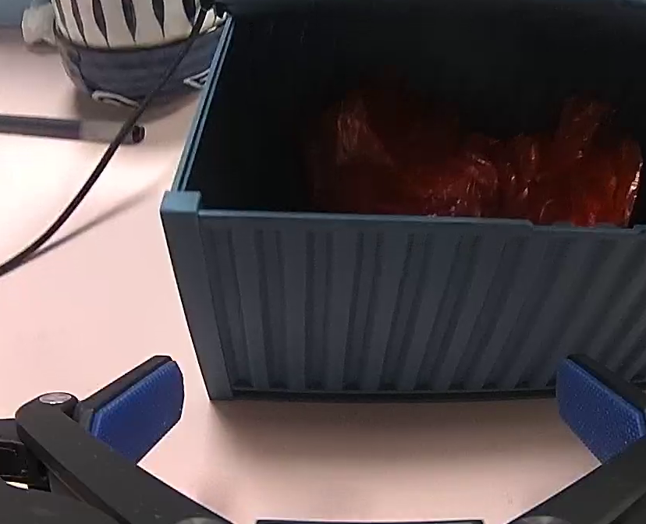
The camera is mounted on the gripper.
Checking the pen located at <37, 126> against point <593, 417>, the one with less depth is point <593, 417>.
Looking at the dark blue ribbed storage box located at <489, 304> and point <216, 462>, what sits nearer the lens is the dark blue ribbed storage box located at <489, 304>.
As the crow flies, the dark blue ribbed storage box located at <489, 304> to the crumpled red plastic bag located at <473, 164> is 6cm.
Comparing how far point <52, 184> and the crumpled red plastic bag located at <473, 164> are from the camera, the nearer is the crumpled red plastic bag located at <473, 164>.
